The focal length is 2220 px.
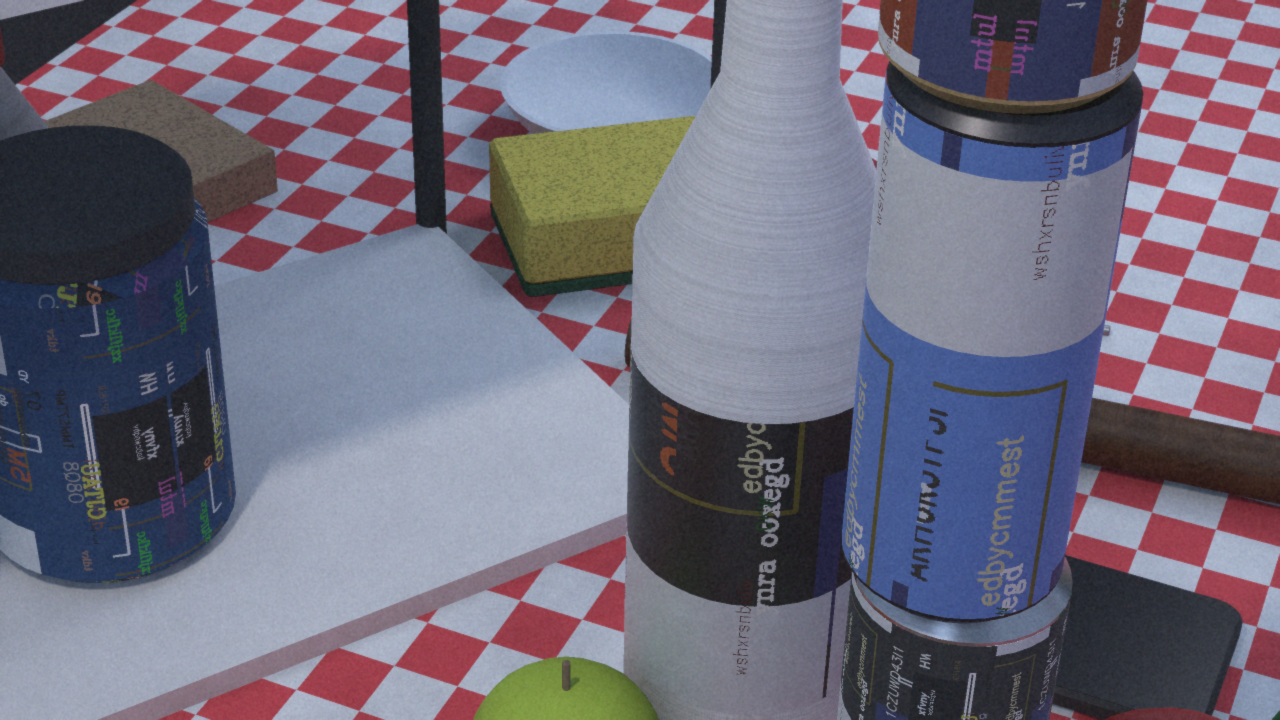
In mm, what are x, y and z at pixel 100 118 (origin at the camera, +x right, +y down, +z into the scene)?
(-244, -109, 1005)

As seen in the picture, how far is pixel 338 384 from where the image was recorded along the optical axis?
0.862 meters

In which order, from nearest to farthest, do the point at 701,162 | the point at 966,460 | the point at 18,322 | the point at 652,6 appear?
the point at 966,460
the point at 701,162
the point at 18,322
the point at 652,6

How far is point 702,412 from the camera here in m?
0.615

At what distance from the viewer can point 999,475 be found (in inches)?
19.19

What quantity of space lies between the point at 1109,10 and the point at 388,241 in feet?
1.828

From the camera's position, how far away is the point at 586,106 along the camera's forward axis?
1063mm

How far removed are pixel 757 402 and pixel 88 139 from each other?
0.266 m

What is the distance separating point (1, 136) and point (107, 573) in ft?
0.500

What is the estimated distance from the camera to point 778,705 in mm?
674

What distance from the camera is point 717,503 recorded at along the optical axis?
630 mm

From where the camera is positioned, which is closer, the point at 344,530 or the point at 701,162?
the point at 701,162

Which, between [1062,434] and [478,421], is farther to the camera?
[478,421]

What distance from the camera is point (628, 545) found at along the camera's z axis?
67.7 centimetres

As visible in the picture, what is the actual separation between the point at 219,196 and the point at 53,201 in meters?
0.270

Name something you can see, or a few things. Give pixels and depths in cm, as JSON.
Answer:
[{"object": "jar", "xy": [107, 358], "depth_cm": 70.6}]

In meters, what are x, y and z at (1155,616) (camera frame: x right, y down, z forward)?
(0.177, 0.088, 0.764)

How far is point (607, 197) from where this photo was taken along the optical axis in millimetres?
929
